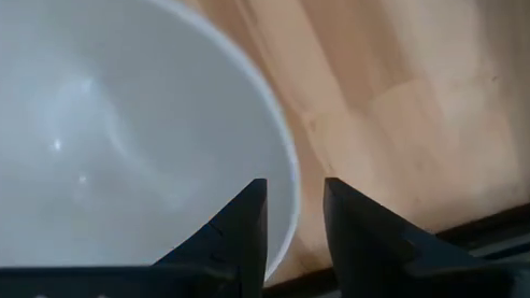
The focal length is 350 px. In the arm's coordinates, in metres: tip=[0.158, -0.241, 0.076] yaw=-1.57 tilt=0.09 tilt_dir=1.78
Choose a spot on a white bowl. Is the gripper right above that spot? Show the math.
White bowl: pixel (101, 126)
Where the gripper would land: (300, 104)
Gap right in the image ~ -0.104 m
Gap up in the image ~ -0.008 m
Image right, in the arm's axes = (cos(yaw), sin(yaw)) = (cos(-1.57), sin(-1.57)) = (0.001, -1.000)
Image up, in the arm's axes = (-sin(yaw), cos(yaw)) = (1.000, 0.001)
Move = gap right * image right + gap up * image up = -0.104 * (0.001, -1.000) + (-0.008) * (1.000, 0.001) = (-0.008, 0.104) m
Goal = tip + move = (0.158, -0.241) + (-0.008, 0.104) = (0.150, -0.137) m
Distance to move = sqrt((-0.008)**2 + 0.104**2) = 0.104 m
Lined up (within 0.02 m)? 0.104 >= 0.02, so no
